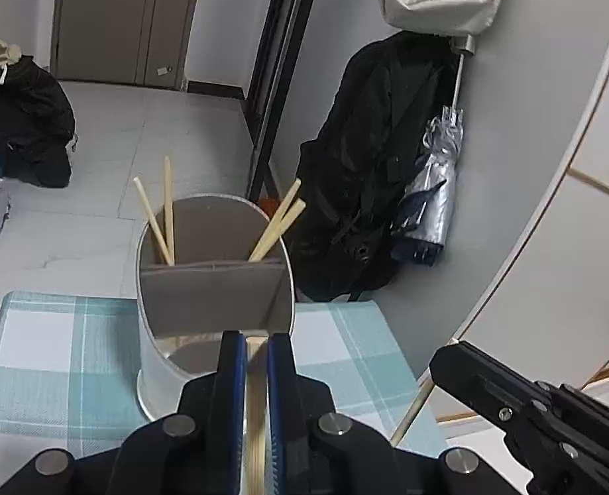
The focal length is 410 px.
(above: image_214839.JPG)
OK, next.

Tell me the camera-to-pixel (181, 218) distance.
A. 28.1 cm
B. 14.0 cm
A. 28.1 cm
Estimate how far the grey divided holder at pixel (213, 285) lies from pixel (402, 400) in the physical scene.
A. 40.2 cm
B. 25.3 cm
B. 25.3 cm
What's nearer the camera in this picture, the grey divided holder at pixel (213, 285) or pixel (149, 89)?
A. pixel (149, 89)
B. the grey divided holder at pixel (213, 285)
B. the grey divided holder at pixel (213, 285)
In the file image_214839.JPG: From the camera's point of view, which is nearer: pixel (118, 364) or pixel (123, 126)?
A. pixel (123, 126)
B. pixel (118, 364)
B. pixel (118, 364)
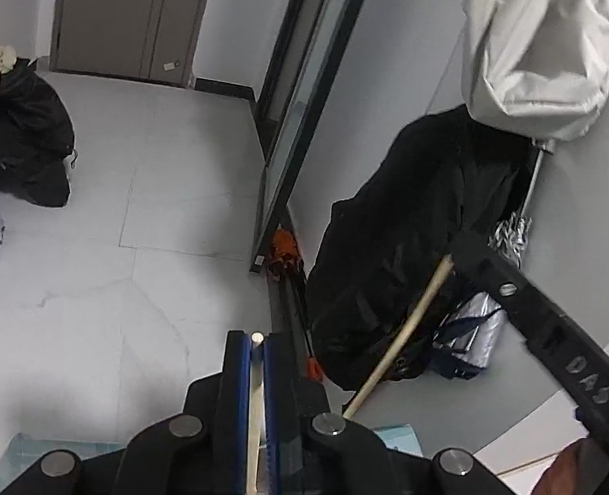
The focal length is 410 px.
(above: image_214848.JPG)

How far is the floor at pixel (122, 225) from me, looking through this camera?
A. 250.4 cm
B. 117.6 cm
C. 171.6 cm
B. 117.6 cm
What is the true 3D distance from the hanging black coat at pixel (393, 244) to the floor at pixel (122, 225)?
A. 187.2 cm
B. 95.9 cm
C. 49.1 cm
B. 95.9 cm
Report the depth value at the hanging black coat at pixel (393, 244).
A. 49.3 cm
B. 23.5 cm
A. 49.3 cm
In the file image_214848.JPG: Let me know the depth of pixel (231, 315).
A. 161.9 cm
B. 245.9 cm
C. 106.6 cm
C. 106.6 cm
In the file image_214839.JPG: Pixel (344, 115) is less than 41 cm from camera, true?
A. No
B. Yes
A. No
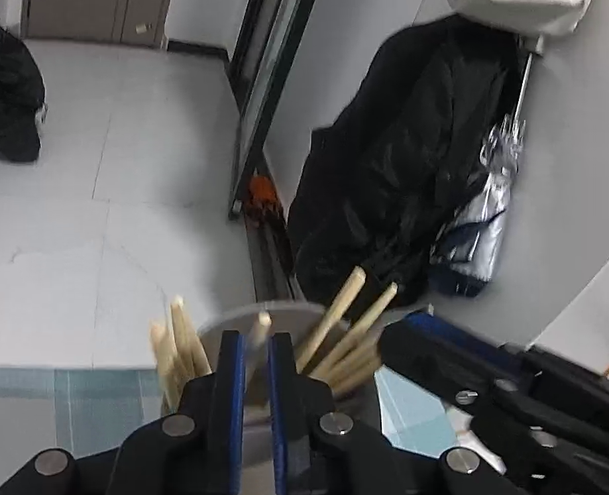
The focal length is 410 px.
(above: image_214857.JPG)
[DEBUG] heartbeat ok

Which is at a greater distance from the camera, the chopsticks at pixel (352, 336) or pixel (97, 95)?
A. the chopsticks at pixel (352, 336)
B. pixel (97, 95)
B. pixel (97, 95)
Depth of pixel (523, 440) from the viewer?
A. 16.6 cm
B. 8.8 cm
B. 8.8 cm
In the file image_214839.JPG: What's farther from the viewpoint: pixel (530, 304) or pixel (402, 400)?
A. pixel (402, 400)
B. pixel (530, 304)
B. pixel (530, 304)
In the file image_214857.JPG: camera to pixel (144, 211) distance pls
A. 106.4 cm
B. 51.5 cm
A. 106.4 cm
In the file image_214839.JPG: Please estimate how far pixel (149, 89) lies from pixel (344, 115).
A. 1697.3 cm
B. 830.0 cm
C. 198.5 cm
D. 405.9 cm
C. 198.5 cm
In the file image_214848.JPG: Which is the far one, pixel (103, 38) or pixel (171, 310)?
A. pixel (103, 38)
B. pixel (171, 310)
A. pixel (103, 38)
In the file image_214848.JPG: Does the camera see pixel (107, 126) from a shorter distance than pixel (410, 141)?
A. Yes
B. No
B. No
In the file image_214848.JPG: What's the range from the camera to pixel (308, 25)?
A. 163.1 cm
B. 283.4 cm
A. 163.1 cm
